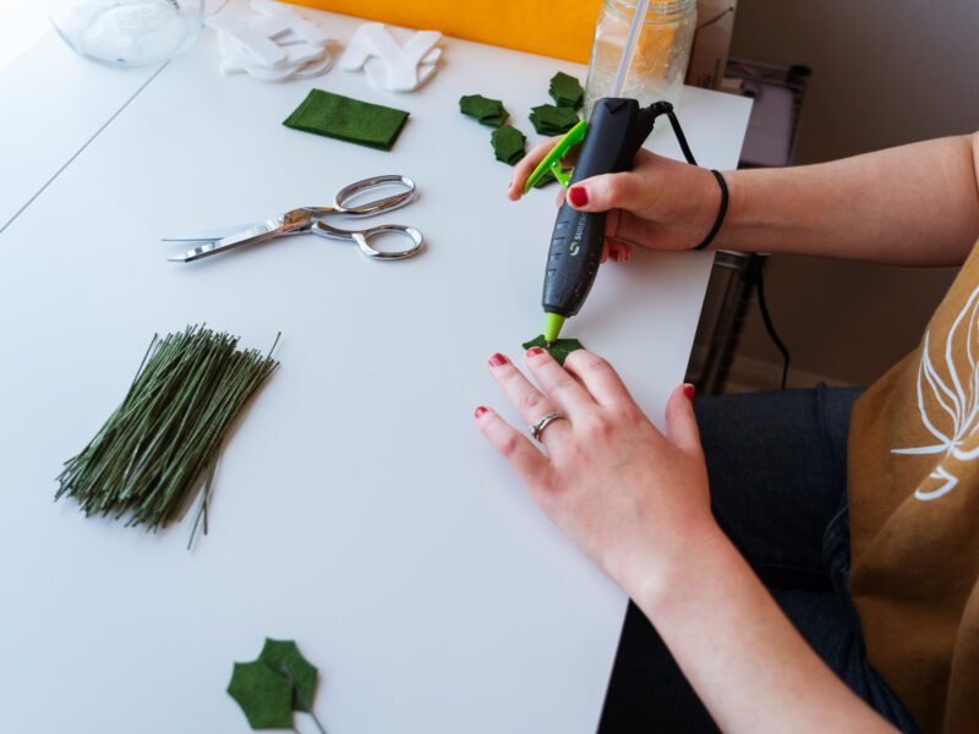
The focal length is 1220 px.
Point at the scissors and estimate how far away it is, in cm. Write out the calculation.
Location: (317, 223)
Endpoints: (165, 240), (413, 198)
Size in pixels = sqrt((413 - 165)**2 + (240 - 198)**2) = 252 px
Actual size ~ 18.3 cm
Depth = focal length * actual size / size in pixels = 1220 * 18.3 / 252 = 88.6 cm
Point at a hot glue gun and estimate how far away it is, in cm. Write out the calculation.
Location: (588, 226)
Endpoints: (543, 334), (627, 99)
Size in pixels = sqrt((627 - 543)**2 + (334 - 99)**2) = 250 px
Actual size ~ 17.5 cm
Depth = focal length * actual size / size in pixels = 1220 * 17.5 / 250 = 85.4 cm
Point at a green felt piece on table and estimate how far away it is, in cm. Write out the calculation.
Location: (348, 120)
Endpoints: (294, 111), (402, 127)
Size in pixels = sqrt((402 - 294)**2 + (127 - 111)**2) = 109 px
Actual size ~ 8.7 cm
Depth = focal length * actual size / size in pixels = 1220 * 8.7 / 109 = 97.4 cm
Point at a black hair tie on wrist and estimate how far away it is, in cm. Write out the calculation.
Location: (718, 213)
Endpoints: (703, 248), (723, 177)
Size in pixels = sqrt((723 - 703)**2 + (248 - 177)**2) = 74 px
Actual size ~ 5.4 cm
Depth = focal length * actual size / size in pixels = 1220 * 5.4 / 74 = 89.0 cm
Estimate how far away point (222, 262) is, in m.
0.876
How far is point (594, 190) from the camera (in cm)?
84.4
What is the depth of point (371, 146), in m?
0.966
